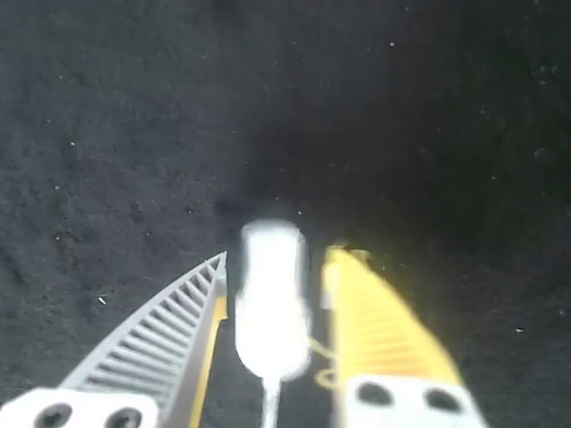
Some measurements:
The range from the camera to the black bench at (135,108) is 12.3 centimetres.
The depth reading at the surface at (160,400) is 7.6 centimetres.
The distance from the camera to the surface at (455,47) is 11.1 centimetres.
